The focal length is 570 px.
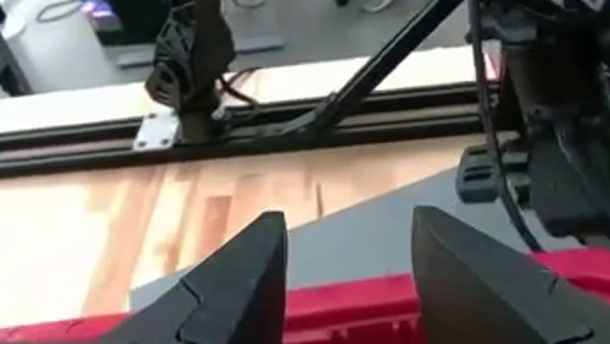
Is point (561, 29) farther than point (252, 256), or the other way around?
point (561, 29)

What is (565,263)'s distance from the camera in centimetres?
26.0

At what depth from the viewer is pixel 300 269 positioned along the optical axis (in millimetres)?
546

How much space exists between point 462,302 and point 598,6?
28.5 centimetres

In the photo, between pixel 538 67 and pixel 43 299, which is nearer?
pixel 538 67

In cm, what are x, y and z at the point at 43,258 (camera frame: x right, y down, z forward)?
(-27.8, 9.1, 61.0)

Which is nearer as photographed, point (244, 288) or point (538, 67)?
point (244, 288)

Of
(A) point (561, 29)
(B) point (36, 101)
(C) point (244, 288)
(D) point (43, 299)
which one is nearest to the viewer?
(C) point (244, 288)

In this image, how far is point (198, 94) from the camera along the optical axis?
63.9cm

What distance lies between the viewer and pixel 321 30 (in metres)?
2.37

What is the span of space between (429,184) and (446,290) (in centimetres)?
52.8

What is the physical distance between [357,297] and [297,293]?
0.094ft

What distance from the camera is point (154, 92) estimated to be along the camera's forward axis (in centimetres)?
64.6

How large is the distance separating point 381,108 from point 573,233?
36.1 centimetres

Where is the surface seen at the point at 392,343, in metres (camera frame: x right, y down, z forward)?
(0.041, 0.080, 0.273)

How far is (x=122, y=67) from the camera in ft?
7.81

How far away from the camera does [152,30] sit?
7.936 feet

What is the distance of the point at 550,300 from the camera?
2.70 inches

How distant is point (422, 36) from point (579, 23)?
0.22 meters

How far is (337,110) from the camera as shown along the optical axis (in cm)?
62.1

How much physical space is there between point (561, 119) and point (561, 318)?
330 mm

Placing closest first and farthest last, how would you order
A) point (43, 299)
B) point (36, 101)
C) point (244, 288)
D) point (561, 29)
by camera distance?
point (244, 288) < point (561, 29) < point (43, 299) < point (36, 101)

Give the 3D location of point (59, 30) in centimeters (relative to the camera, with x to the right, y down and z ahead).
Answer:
(-120.2, -69.0, 273.6)
